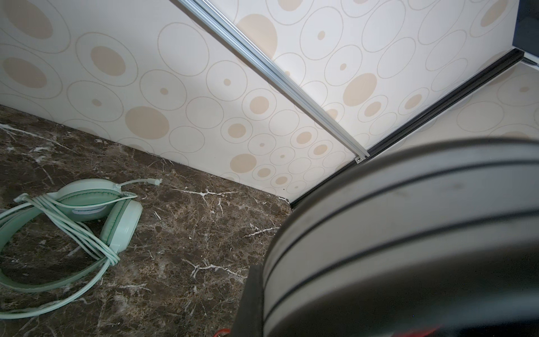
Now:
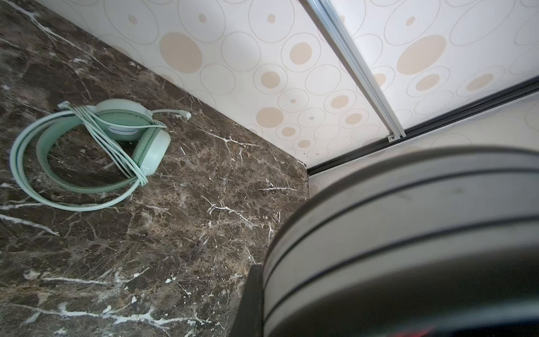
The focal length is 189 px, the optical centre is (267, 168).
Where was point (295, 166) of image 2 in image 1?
[277, 203]
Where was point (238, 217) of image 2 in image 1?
[226, 273]
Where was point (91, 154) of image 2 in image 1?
[53, 243]
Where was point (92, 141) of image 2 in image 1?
[54, 228]
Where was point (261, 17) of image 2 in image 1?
[218, 83]
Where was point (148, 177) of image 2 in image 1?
[120, 253]
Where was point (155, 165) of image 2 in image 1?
[127, 238]
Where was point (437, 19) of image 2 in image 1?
[363, 62]
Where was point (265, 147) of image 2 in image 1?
[245, 192]
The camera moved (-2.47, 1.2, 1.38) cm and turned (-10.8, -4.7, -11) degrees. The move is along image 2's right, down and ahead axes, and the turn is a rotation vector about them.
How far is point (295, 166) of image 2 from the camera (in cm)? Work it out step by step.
Same point in image 1: (277, 203)
Lens distortion: small
With the camera's turn undone = (277, 203) rotated by (10.8, 4.7, 11) degrees = (289, 170)
Disparity in x = 289 - 295 = -6 px, too small to triangulate
Estimated depth ≈ 91.8 cm
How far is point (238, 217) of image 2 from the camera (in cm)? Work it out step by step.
Same point in image 1: (226, 273)
Lens distortion: small, but non-square pixels can throw off triangulation
Estimated depth ≈ 58.7 cm
